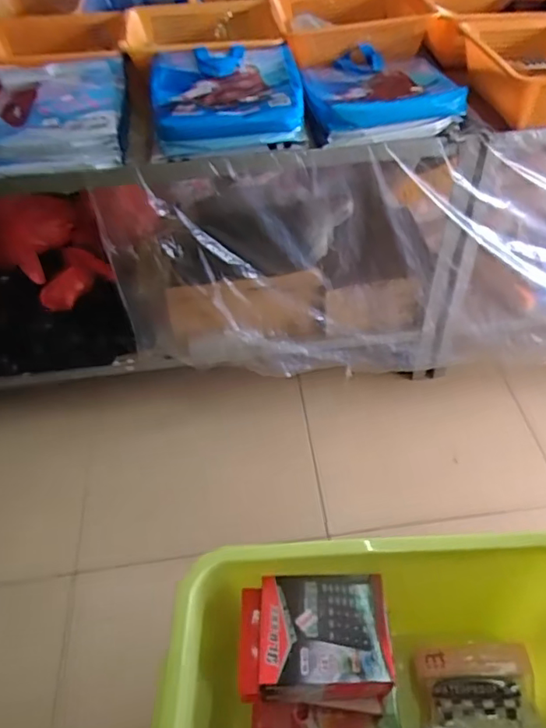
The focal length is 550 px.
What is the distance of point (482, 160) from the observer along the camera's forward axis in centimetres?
112.4

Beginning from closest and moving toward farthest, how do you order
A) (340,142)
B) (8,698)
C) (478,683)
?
(478,683)
(340,142)
(8,698)

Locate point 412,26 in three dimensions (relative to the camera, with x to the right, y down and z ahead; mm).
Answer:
(329, -795, 1273)

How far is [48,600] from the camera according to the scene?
52.09 inches

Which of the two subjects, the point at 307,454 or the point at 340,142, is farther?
the point at 307,454

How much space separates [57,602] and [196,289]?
0.809 metres

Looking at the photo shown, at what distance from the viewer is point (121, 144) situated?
1064mm

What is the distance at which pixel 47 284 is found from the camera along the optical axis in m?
1.423

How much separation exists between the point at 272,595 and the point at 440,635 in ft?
1.111

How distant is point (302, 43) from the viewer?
4.003 ft

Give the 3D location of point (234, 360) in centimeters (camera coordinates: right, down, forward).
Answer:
(-10.4, -1.1, 152.2)

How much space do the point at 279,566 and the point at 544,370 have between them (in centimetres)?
125.7

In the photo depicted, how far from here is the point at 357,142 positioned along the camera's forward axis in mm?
1064

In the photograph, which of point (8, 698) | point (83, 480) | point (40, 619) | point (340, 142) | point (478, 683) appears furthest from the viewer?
point (83, 480)

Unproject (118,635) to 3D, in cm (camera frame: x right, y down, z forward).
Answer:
(-35.2, 62.1, 129.3)

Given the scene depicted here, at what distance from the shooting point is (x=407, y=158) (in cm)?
111.5

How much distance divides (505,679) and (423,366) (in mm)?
882

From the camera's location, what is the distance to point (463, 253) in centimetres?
131.3

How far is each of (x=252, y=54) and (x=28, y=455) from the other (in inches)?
44.29

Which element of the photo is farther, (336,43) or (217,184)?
(336,43)

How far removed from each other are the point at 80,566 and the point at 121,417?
38.2cm

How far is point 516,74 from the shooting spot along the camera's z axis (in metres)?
1.059
